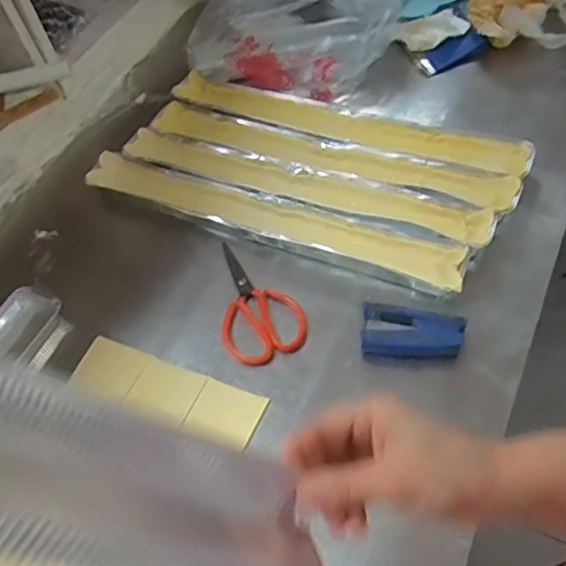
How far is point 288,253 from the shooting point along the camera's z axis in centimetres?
78.7

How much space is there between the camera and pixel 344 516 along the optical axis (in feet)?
1.071

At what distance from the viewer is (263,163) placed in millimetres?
867

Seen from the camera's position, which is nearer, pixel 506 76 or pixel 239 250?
pixel 239 250

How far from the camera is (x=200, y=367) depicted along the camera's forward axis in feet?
2.274

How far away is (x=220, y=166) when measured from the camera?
889 mm

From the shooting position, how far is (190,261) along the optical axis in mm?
837

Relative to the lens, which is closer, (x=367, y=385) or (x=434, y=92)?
(x=367, y=385)

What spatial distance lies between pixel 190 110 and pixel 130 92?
180 mm

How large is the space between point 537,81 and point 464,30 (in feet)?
0.522

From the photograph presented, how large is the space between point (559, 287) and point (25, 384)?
1.583 meters

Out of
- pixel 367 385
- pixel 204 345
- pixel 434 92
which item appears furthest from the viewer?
pixel 434 92

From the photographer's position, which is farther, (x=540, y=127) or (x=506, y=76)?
(x=506, y=76)

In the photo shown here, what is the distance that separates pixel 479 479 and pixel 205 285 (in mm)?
529

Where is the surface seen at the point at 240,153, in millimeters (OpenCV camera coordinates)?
(-64, -194, 876)

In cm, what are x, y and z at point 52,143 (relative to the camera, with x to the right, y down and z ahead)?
(-40.2, -24.3, 102.5)

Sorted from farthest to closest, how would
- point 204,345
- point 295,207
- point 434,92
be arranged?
point 434,92
point 295,207
point 204,345

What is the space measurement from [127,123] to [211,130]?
22.1 centimetres

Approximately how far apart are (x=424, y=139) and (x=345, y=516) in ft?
2.233

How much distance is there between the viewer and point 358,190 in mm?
815

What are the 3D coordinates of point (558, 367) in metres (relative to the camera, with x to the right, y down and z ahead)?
(0.675, 0.207, 1.436)

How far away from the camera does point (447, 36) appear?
1014 mm

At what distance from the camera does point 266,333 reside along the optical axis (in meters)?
0.717
